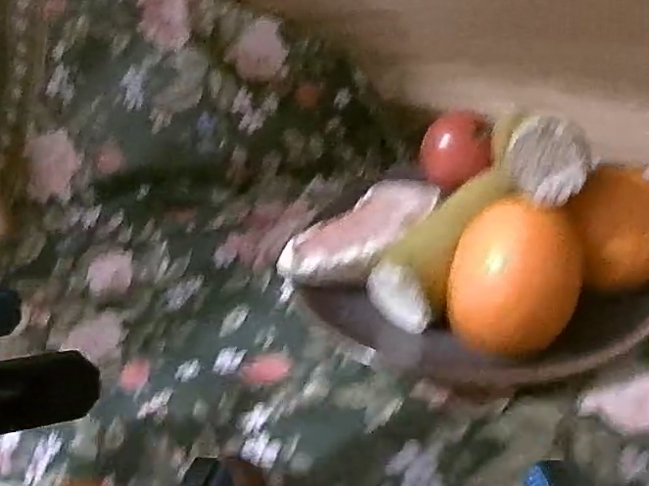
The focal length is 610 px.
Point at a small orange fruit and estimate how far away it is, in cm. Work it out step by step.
Location: (514, 285)
Endpoints: (492, 352), (538, 205)
Apparent size = √((538 − 492)² + (352 − 205)²) = 154 px
Actual size ≈ 5.9 cm
Depth = focal length × actual size ÷ apparent size = 610 × 5.9 ÷ 154 = 23.4 cm
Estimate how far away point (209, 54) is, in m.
0.359
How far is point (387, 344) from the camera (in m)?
0.255
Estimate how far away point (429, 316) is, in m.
0.256
